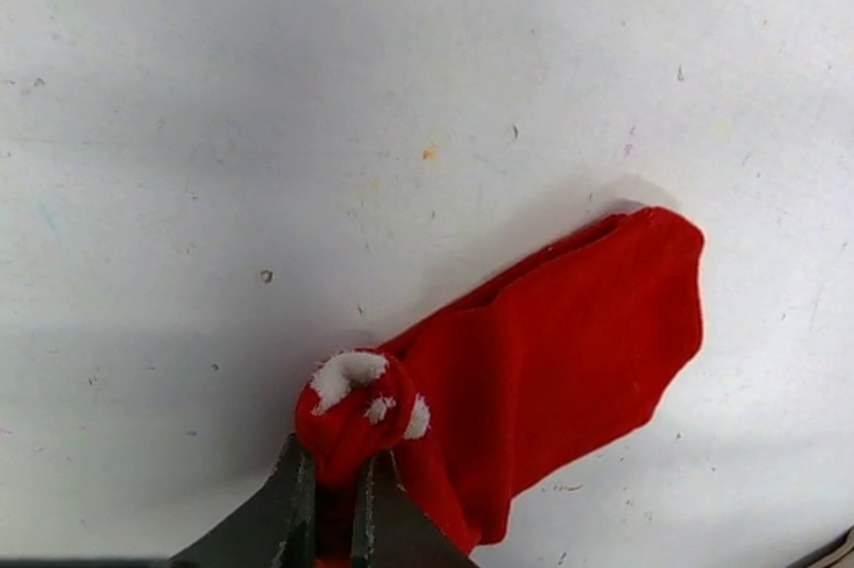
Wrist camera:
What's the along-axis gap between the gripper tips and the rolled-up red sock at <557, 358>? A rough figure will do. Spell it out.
thirty-four millimetres

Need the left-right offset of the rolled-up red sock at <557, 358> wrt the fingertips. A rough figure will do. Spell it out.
right: fifty-five millimetres

